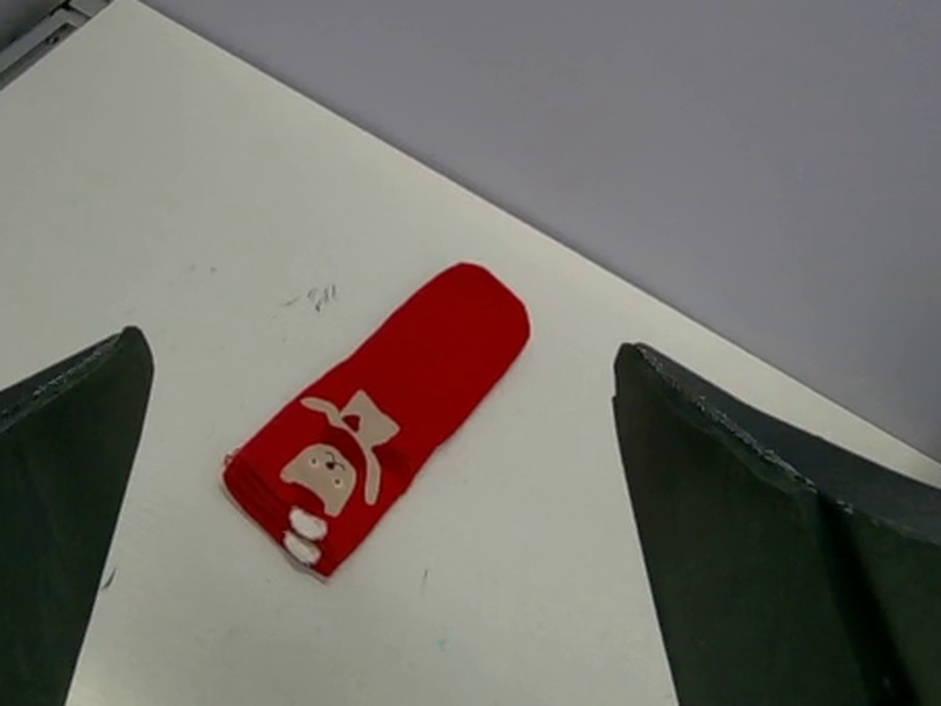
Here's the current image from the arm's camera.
[request] how far left-right is the red sock relative to the hand
Use a full sentence.
[reply] The left-right offset of the red sock with respect to the end effector is 3.5 centimeters to the left.
[request] how far forward along the gripper's pointing direction is the red sock relative to the finger tips
Use a full sentence.
[reply] Measured along the approach axis, the fingertips are short of the red sock by 13.0 centimeters.
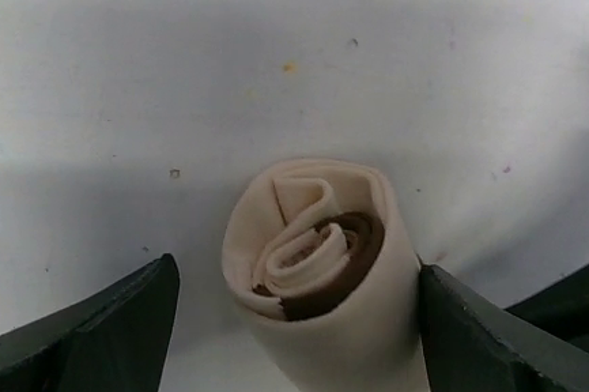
[request] how far left-right is the small roll relative to the hand
Use a full sentence.
[reply] The left-right offset of the small roll with respect to the end effector is 0.7 centimeters to the right.
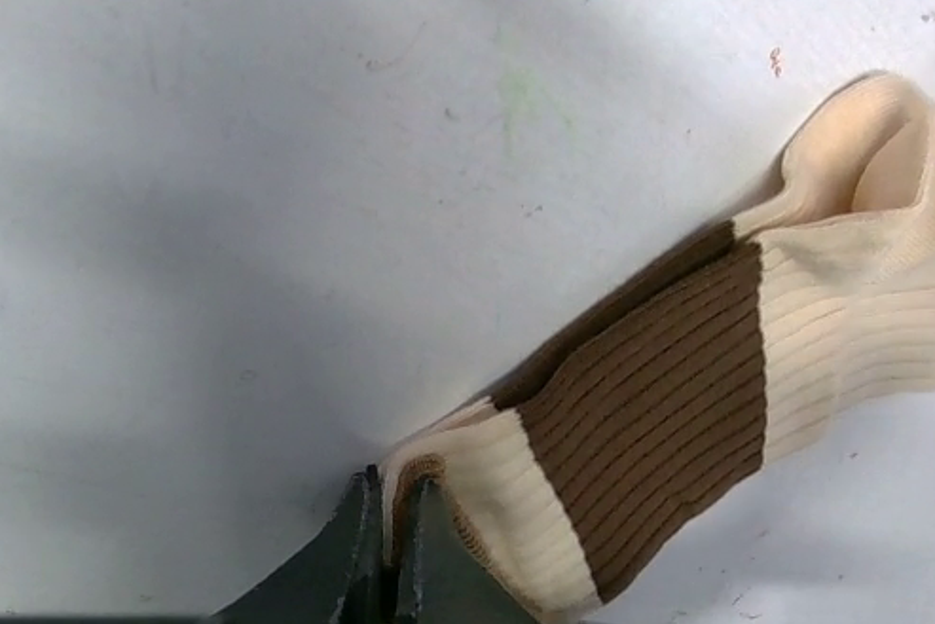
[request] how far left-right is the sock relative to the hand
Use a full sentence.
[reply] The left-right offset of the sock with respect to the end effector is 11.6 centimeters to the right.
